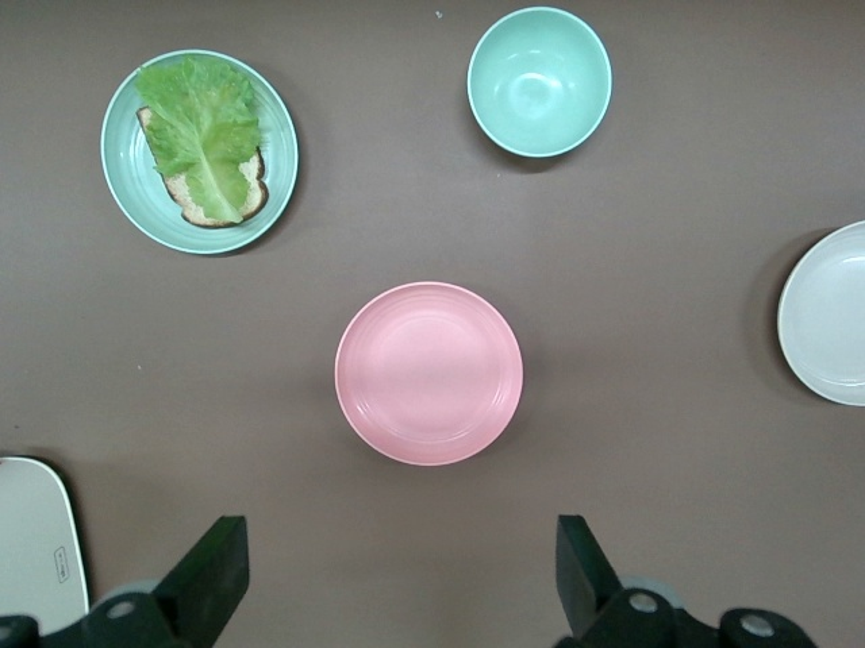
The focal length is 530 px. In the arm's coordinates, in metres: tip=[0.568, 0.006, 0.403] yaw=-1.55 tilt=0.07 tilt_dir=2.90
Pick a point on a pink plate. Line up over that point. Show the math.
Pink plate: pixel (427, 373)
Where the gripper would land: (434, 327)
Offset right in the image: about -0.009 m
Offset up in the image: about -0.050 m
Image right, in the arm's axes = (cos(yaw), sin(yaw)) = (cos(-1.55), sin(-1.55)) = (0.021, -1.000)
Image up, in the arm's axes = (-sin(yaw), cos(yaw)) = (1.000, 0.021)
Move = offset right * image right + offset up * image up = -0.009 * (0.021, -1.000) + (-0.050) * (1.000, 0.021) = (-0.050, 0.008) m
New position = tip + move = (0.568, 0.006) + (-0.050, 0.008) = (0.518, 0.014) m
Length of the move = sqrt((-0.050)^2 + 0.008^2) = 0.051 m
Already lined up (within 0.02 m)? 0.051 >= 0.02, so no
